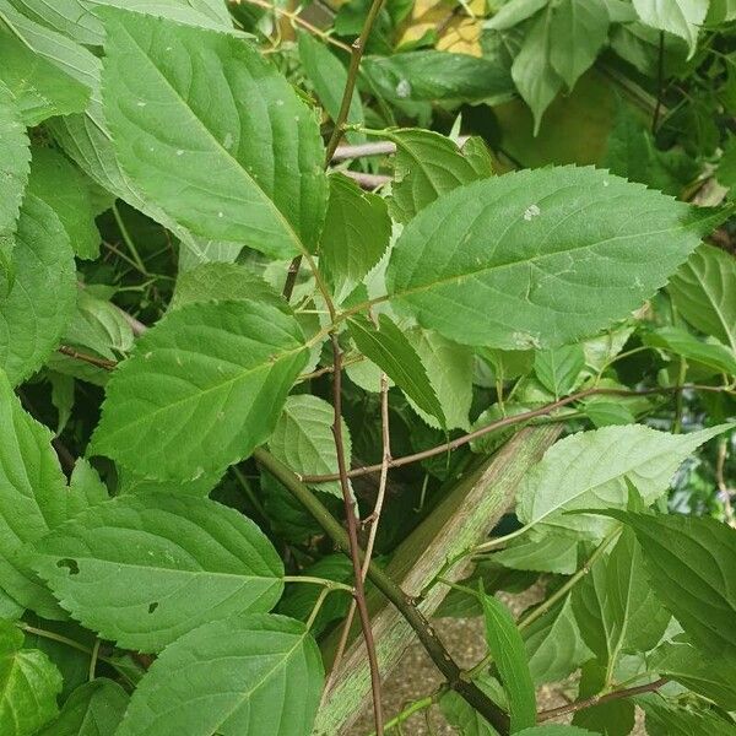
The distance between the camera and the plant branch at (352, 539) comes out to 17 inches.
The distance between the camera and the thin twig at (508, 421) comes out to 21 inches.
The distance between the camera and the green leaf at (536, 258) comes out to 15 inches.
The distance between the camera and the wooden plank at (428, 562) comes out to 19 inches.
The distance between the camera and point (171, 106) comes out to 15 inches.
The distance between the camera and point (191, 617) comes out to 16 inches.
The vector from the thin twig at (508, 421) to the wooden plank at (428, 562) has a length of 3 inches.
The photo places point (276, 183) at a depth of 15 inches.
